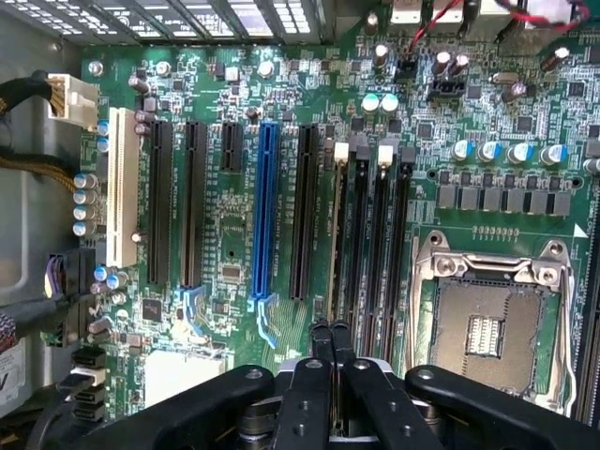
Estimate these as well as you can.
The surface at <163, 230> and the empty processor socket seen at <487, 319> are 17.7 centimetres apart.
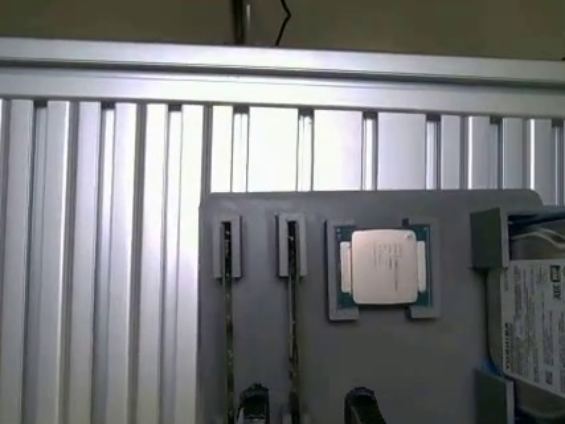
The ram sticks seen at <291, 316> and the grey parts holder seen at <437, 370> are 9.2 centimetres apart.
